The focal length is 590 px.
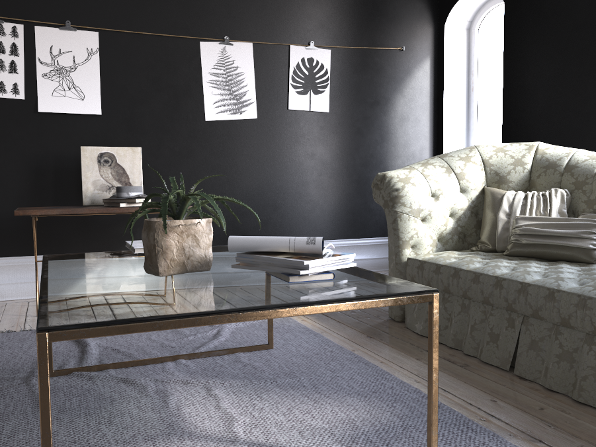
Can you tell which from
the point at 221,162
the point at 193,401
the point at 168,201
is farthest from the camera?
the point at 221,162

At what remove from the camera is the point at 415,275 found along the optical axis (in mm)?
3477

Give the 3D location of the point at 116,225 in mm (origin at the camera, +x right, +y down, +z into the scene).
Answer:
(-1475, 13, 4765)

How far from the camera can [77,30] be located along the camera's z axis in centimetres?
456

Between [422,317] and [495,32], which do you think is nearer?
[422,317]

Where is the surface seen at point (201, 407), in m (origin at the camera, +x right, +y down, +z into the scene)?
(-0.38, 0.72, 2.30)

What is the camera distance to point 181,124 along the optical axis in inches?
194

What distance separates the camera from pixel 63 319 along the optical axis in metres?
1.40

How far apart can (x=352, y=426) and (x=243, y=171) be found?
131 inches

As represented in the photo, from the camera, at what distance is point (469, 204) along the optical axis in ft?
12.4

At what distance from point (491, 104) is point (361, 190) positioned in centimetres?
152

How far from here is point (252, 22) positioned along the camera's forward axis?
16.7 feet

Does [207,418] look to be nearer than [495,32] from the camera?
Yes

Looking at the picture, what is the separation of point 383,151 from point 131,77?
7.91 ft

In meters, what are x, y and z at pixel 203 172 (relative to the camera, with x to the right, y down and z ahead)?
(-0.81, -0.44, 5.01)

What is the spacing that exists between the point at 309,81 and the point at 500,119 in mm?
1858

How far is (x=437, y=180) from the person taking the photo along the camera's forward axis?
3.75m

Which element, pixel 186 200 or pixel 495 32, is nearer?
pixel 186 200

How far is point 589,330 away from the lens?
2.34 meters

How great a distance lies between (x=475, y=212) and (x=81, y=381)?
101 inches

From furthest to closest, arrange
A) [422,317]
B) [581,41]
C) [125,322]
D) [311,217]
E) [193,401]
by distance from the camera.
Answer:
1. [311,217]
2. [581,41]
3. [422,317]
4. [193,401]
5. [125,322]

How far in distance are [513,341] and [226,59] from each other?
3.43m

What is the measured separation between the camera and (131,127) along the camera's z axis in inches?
188
